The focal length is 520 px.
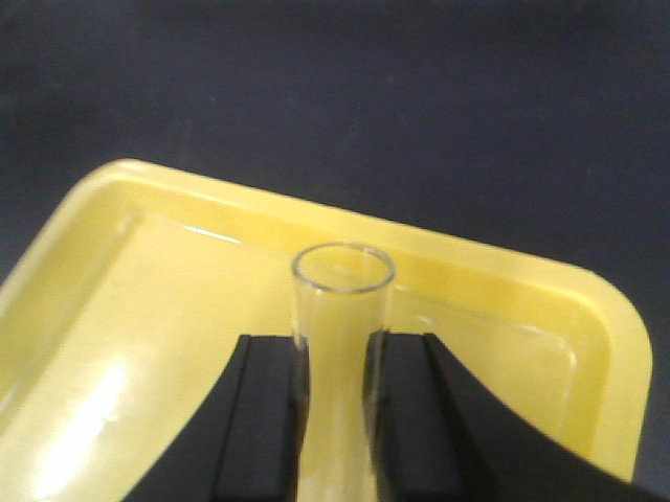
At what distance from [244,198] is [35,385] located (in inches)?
6.69

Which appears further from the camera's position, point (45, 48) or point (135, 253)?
point (45, 48)

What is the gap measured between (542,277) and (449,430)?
165 mm

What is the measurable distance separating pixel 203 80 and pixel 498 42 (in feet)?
0.73

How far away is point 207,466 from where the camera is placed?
7.2 cm

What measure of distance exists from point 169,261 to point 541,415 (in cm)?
23.0

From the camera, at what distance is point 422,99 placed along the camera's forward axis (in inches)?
13.41

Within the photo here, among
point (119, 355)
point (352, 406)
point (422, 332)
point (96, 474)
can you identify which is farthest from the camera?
point (119, 355)

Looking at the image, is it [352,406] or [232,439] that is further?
[352,406]

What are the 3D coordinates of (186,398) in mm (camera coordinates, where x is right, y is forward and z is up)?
(-81, 282, -90)

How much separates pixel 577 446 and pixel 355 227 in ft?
0.45

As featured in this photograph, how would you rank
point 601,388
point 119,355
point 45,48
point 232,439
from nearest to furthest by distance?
point 232,439, point 601,388, point 119,355, point 45,48

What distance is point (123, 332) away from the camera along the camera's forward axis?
0.32m

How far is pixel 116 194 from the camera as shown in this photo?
1.122 ft

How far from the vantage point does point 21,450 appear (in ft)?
0.97

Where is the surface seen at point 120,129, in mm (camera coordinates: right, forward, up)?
(-169, 411, 83)

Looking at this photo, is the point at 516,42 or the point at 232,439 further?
the point at 516,42

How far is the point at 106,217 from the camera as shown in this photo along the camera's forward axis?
34.2 cm

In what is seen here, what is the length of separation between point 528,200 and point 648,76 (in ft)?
0.35

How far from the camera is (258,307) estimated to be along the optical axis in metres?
0.30

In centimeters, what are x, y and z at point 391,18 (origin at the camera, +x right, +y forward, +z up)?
(4.1, 38.9, 16.1)

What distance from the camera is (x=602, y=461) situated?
0.19 metres

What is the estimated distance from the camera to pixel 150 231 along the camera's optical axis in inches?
13.68
